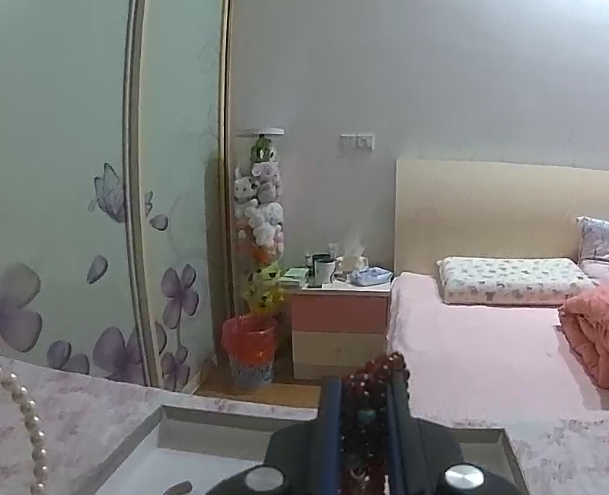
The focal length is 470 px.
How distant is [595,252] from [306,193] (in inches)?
58.03

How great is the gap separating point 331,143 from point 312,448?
7.565 ft

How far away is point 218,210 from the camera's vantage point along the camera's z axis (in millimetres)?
2383

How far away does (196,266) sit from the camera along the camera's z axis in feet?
7.036

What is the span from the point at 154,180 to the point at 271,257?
0.747 m

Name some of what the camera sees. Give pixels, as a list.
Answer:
- dark red bead strand [368, 448]

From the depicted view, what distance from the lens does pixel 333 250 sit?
2392 millimetres

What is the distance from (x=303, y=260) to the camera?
2.431 m

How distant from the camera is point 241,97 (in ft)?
7.809

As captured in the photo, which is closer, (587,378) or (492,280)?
(587,378)

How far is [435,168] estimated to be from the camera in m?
2.178

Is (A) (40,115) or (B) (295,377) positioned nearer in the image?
(A) (40,115)

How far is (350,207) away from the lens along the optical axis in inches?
92.36

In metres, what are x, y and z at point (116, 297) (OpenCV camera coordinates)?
(-0.669, 0.167, 1.562)

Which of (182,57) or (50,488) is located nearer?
(50,488)

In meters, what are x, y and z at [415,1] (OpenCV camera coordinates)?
(0.530, -1.276, 2.121)

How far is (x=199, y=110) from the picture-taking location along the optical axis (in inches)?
83.45

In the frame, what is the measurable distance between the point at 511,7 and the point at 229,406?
236.4cm
